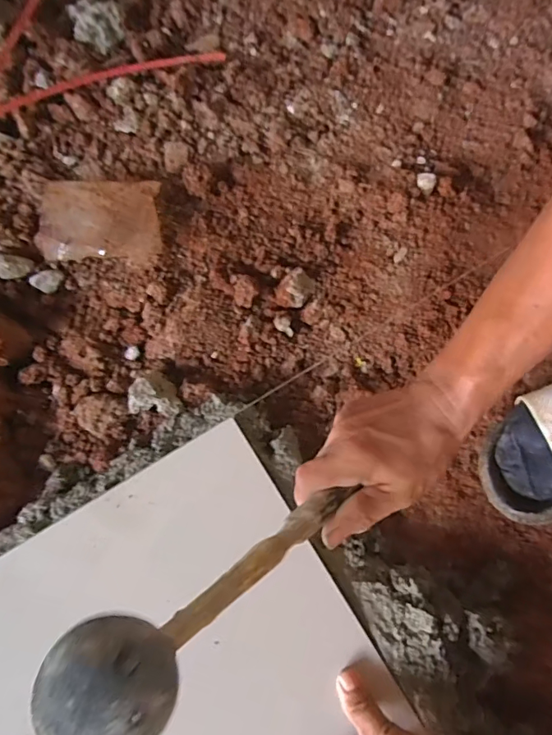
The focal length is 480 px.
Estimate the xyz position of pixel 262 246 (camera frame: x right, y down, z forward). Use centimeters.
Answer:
(-1.6, -14.2, 56.0)

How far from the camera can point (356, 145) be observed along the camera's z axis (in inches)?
24.12

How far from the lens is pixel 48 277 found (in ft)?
1.820

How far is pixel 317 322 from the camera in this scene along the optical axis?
21.17 inches

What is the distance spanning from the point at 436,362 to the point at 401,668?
0.253m

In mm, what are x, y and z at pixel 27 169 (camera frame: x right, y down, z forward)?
(-300, -239, 578)

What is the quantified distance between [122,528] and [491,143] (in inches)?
24.52

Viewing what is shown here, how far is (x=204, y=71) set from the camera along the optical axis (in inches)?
25.35

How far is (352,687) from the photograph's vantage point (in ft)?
1.219

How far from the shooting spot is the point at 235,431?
0.456 metres

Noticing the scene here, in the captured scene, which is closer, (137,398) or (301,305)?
(137,398)

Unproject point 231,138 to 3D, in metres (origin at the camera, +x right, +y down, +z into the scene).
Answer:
(-0.057, -0.293, 0.611)

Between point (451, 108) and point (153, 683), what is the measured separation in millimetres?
699

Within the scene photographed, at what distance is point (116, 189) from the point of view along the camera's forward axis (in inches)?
21.37

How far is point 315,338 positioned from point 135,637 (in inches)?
14.60

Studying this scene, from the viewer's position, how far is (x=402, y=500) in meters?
0.309

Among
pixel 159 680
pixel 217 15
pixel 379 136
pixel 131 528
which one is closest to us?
pixel 159 680

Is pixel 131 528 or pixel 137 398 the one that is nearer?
pixel 131 528

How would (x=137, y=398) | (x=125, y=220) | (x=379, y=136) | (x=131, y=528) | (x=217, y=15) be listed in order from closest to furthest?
(x=131, y=528) → (x=137, y=398) → (x=125, y=220) → (x=379, y=136) → (x=217, y=15)

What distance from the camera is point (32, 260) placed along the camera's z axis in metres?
0.555

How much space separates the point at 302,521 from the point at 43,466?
12.74 inches

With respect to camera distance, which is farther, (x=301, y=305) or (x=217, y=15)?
(x=217, y=15)

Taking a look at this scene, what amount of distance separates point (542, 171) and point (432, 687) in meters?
0.582
